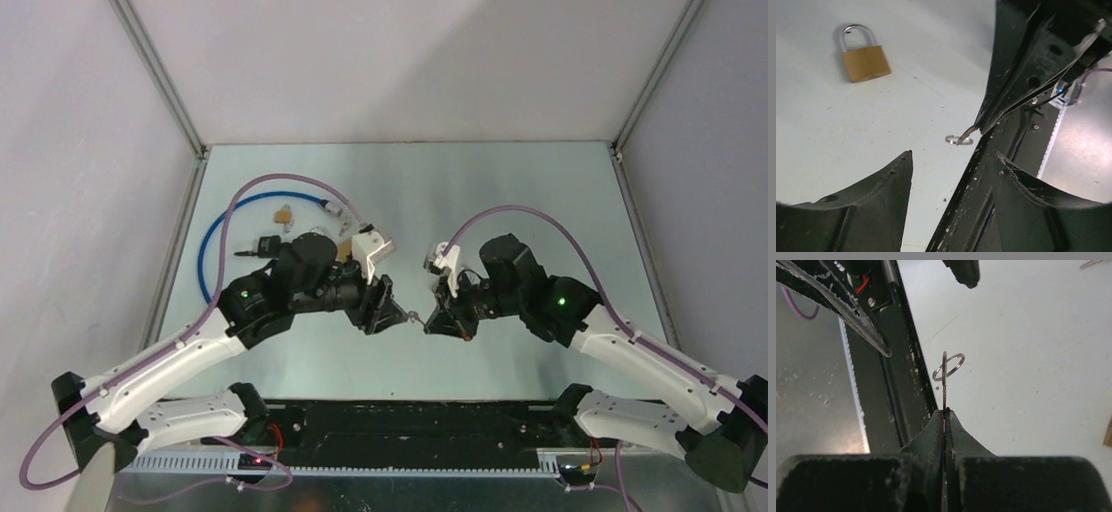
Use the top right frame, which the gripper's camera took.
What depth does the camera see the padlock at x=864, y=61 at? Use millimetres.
363 millimetres
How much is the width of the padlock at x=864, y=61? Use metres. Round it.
0.06 metres
